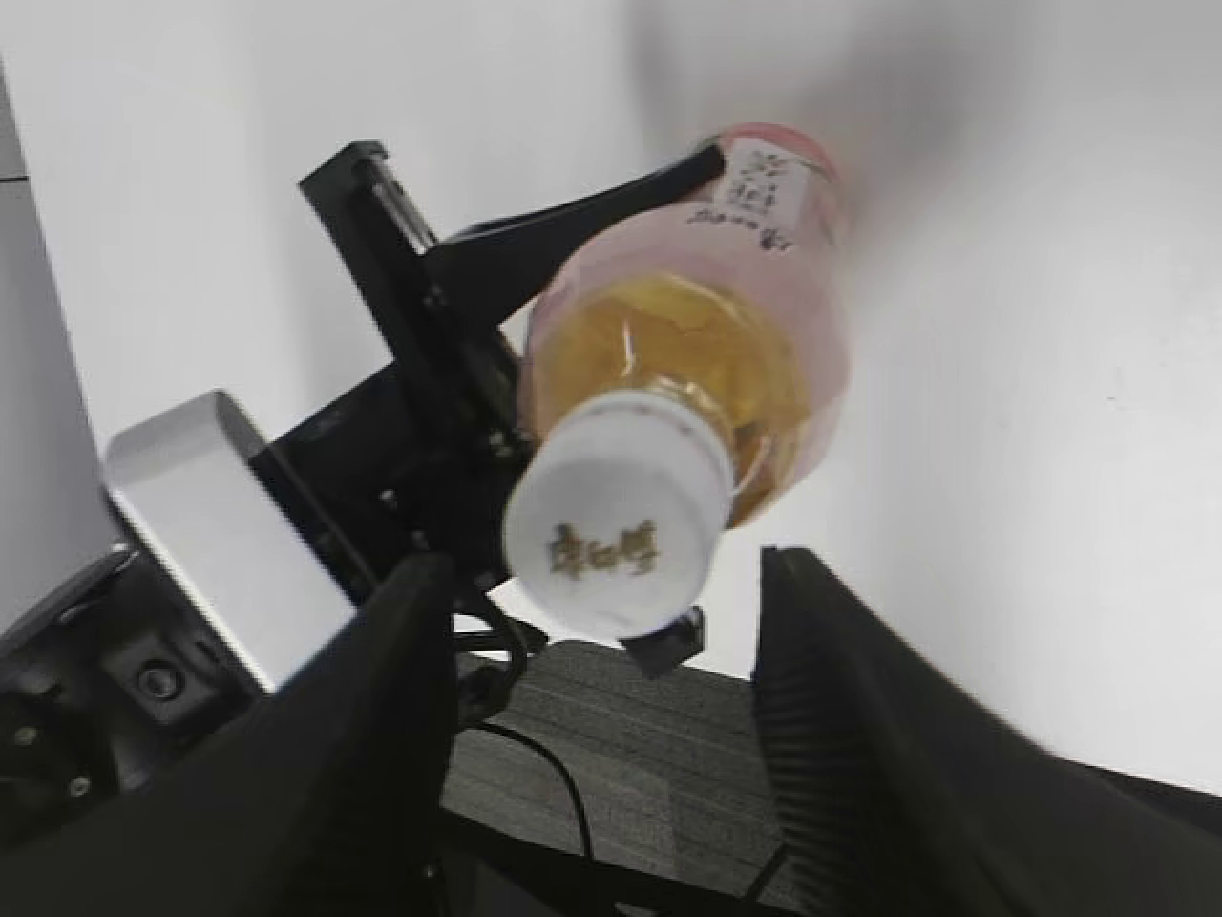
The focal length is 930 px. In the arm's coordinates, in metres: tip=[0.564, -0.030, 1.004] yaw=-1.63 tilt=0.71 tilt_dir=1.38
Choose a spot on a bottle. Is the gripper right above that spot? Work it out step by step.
Bottle: at (684, 371)
Spot straight below the gripper: (647, 593)
Offset right in the picture: about -0.017 m (as if seen from straight overhead; perspective puts the point's pixel right of the landing spot)
Offset up in the picture: about 0.021 m
Picture right, in the arm's axes = (cos(yaw), sin(yaw)) = (cos(-1.63), sin(-1.63)) = (-0.059, -0.998)
Picture up, in the arm's axes = (-sin(yaw), cos(yaw)) = (0.998, -0.059)
Move = offset right * picture right + offset up * picture up = -0.017 * (-0.059, -0.998) + 0.021 * (0.998, -0.059) = (0.022, 0.016) m
New position = tip + move = (0.564, -0.030) + (0.022, 0.016) = (0.586, -0.014) m
Distance to move = sqrt(0.022^2 + 0.016^2) = 0.027 m
Lined up (within 0.02 m)? 0.027 >= 0.02, so no
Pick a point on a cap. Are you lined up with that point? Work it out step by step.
Cap: at (617, 514)
Spot straight below the gripper: (647, 593)
Offset right in the picture: about -0.005 m
Offset up in the picture: about 0.010 m
Picture right, in the arm's axes = (cos(yaw), sin(yaw)) = (cos(-1.63), sin(-1.63)) = (-0.059, -0.998)
Picture up, in the arm's axes = (-sin(yaw), cos(yaw)) = (0.998, -0.059)
Move = offset right * picture right + offset up * picture up = -0.005 * (-0.059, -0.998) + 0.010 * (0.998, -0.059) = (0.010, 0.004) m
New position = tip + move = (0.564, -0.030) + (0.010, 0.004) = (0.574, -0.026) m
Distance to move = sqrt(0.010^2 + 0.004^2) = 0.011 m
Lined up (within 0.02 m)? 0.011 < 0.02, so yes
